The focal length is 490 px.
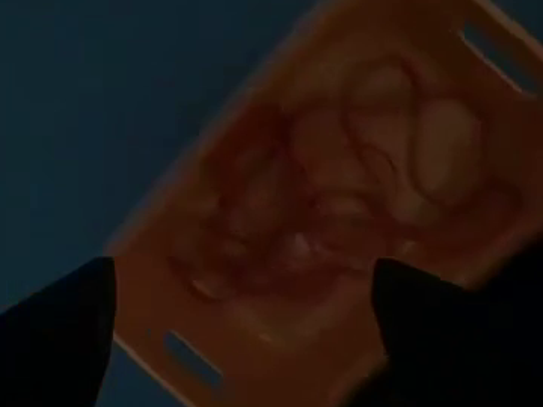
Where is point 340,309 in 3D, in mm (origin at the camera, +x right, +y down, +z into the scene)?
(28, 45, 215)

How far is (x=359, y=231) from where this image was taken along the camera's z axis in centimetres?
20.8

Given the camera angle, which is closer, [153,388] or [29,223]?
[29,223]

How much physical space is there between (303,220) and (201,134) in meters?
0.056

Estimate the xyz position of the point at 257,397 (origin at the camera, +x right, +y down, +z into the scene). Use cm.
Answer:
(-0.6, 7.3, 18.7)

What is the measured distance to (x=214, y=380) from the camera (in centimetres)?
18.3

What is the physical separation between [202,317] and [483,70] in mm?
138

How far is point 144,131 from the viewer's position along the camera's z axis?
8.04 inches

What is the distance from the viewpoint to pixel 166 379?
16.7 centimetres

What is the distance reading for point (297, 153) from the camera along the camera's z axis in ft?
0.653

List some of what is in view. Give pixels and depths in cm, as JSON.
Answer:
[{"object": "orange-red basket", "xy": [501, 205], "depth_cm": 18.6}]

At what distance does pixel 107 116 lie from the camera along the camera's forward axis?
0.202 meters

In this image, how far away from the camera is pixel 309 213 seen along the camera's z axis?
206 mm

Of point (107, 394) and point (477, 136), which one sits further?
point (107, 394)

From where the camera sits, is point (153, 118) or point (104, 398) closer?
point (153, 118)

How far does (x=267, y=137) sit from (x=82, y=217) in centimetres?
9.2

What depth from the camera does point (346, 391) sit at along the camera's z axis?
0.186 metres

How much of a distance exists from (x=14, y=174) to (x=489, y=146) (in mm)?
196
